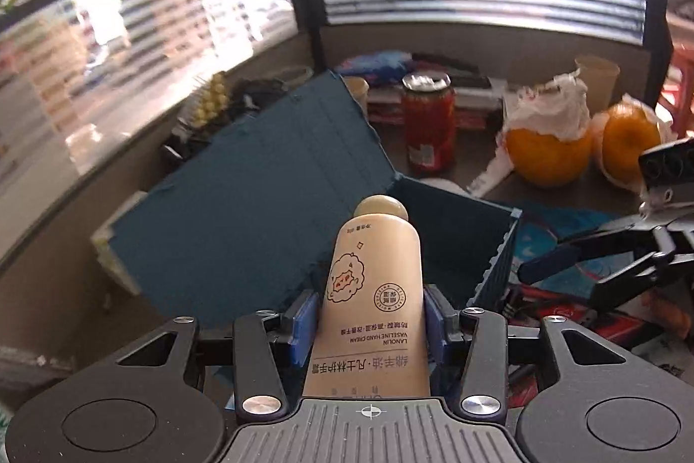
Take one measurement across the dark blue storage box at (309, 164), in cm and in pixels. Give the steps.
Physical size ≈ 14.6 cm
Edge pixels: (304, 85), (319, 290)
Size in pixels = √((319 − 304)² + (290 − 85)²) = 206 px
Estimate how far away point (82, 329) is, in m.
0.33
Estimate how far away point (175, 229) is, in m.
0.19
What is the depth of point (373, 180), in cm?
29.4
